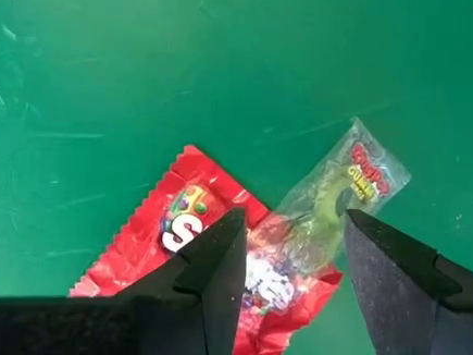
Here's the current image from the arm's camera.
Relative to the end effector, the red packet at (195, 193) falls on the left.
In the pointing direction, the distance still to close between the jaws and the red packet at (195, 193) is 0.021 meters.
